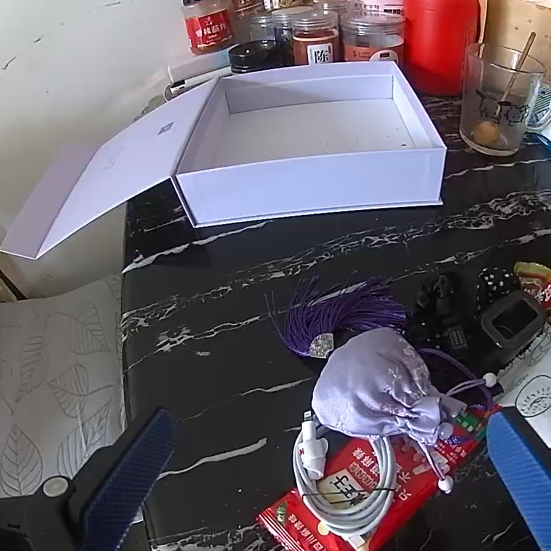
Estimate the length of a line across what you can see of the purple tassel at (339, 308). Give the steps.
True span ~ 8.5 cm
Edges: (278, 333), (388, 289)
Span in pixels = sqrt((388 - 278)**2 + (333 - 289)**2) = 118 px
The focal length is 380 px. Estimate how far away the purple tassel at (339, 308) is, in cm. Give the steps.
Depth = focal length * true span / span in pixels = 380 * 8.5 / 118 = 27.4 cm
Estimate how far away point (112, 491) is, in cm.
6.7
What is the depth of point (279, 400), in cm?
22.9
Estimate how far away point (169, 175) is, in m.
0.279
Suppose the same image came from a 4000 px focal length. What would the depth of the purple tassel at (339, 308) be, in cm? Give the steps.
Depth = focal length * true span / span in pixels = 4000 * 8.5 / 118 = 288.1 cm
